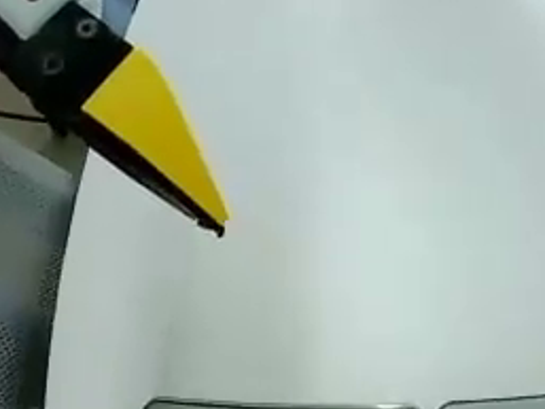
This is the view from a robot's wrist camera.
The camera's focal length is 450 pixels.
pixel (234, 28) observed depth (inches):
13.4
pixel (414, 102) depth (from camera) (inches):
11.4
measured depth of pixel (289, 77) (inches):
12.1
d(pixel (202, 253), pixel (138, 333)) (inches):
2.2
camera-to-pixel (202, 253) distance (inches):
9.7
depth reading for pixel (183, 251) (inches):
9.8
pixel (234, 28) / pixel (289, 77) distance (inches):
2.9
